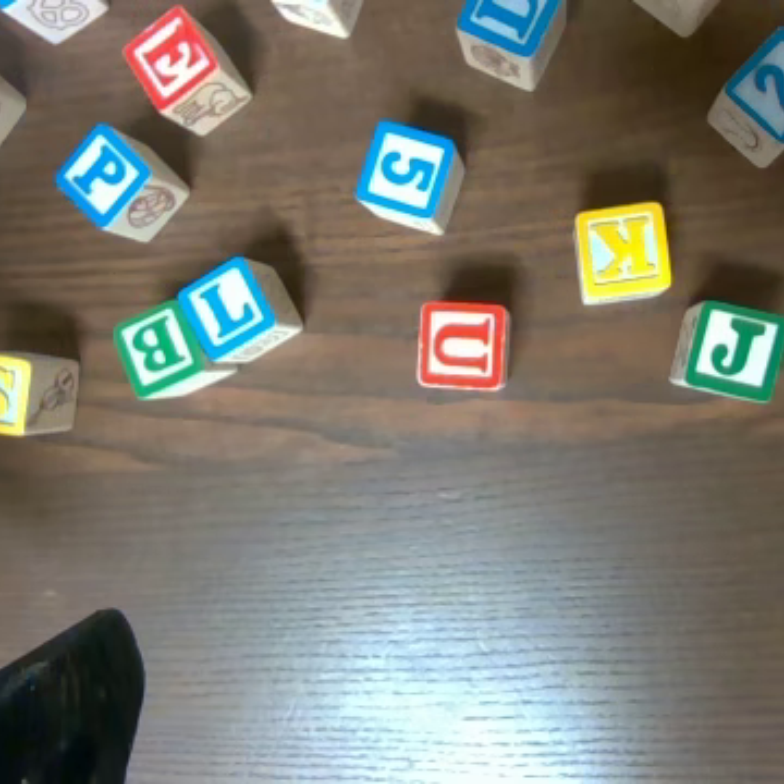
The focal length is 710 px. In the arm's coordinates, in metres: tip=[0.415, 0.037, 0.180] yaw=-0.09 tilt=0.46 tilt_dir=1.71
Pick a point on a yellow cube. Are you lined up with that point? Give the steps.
Yellow cube: pixel (621, 231)
Where the gripper would land: (528, 488)
Error right in the picture ≈ 0.033 m
Error up in the picture ≈ 0.092 m
Picture right, in the arm's axes = (cos(yaw), sin(yaw)) = (cos(-0.09), sin(-0.09)) = (0.996, -0.090)
Picture up, in the arm's axes = (-sin(yaw), cos(yaw)) = (0.090, 0.996)
Move = error right × picture right + error up × picture up = 0.033 × (0.996, -0.090) + 0.092 × (0.090, 0.996) = (0.041, 0.089) m
New position = tip + move = (0.415, 0.037) + (0.041, 0.089) = (0.456, 0.126) m
Distance to move = √(0.041² + 0.089²) = 0.098 m
Lined up (within 0.02 m)? 0.098 ≥ 0.02, so no
